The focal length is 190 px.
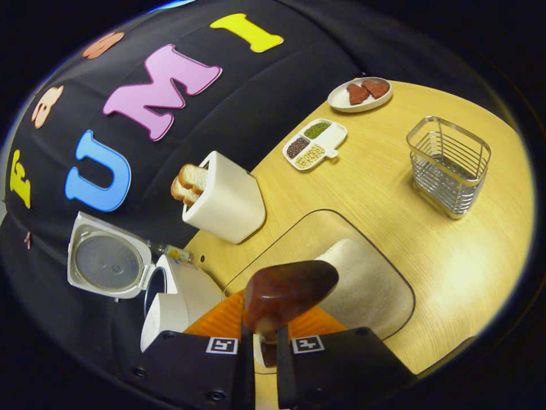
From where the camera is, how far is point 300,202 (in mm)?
381

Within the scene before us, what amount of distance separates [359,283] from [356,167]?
23.6cm

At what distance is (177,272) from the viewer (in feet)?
0.979

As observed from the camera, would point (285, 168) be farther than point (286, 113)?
No

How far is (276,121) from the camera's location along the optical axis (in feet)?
2.009

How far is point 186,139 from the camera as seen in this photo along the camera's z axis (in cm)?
53.7

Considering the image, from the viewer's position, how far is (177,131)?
51.0 cm

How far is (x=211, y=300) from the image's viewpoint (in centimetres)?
27.4

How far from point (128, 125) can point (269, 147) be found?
0.538 metres

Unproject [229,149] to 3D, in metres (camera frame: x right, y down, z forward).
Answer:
(-0.153, -0.226, 0.614)

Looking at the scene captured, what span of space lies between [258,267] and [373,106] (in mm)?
499

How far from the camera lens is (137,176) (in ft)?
1.723

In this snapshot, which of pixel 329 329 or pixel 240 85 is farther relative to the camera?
pixel 240 85

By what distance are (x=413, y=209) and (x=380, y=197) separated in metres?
0.064

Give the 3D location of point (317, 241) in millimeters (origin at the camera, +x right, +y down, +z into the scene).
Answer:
(76, 71, 303)

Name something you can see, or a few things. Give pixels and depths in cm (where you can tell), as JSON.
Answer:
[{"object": "white toaster", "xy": [224, 199], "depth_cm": 34.3}, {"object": "cooker", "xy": [176, 296], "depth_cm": 21.9}, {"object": "wire chopstick holder", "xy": [449, 165]}, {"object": "clear tray", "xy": [318, 239]}, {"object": "dark wooden spoon", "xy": [290, 292], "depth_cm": 7.1}]

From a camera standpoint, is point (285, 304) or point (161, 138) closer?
point (285, 304)

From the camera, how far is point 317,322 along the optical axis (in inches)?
3.36
